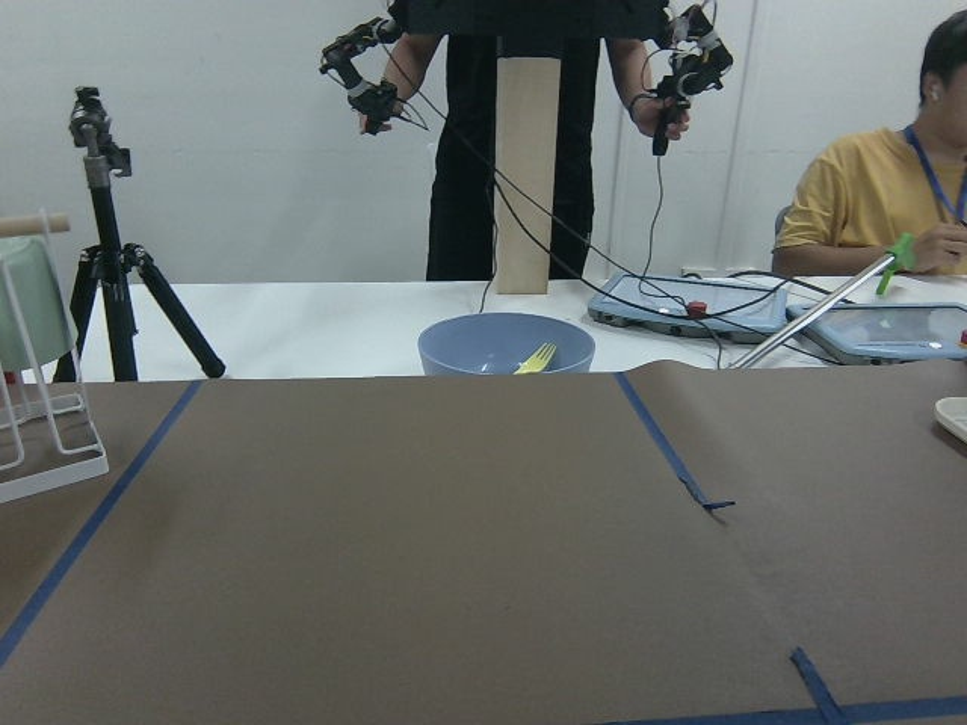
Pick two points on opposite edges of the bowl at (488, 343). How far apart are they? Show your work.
True size ≈ 19.6 cm
Edges: (417, 343), (594, 343)
Apparent size = 594 - 417 = 177 px
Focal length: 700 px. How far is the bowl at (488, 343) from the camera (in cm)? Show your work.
Distance = focal length * true size / apparent size = 700 * 19.6 / 177 = 77.5 cm
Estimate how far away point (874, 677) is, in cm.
34.2
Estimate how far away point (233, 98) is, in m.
2.22
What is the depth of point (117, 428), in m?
0.56
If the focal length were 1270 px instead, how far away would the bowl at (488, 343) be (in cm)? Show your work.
Distance = focal length * true size / apparent size = 1270 * 19.6 / 177 = 140.6 cm
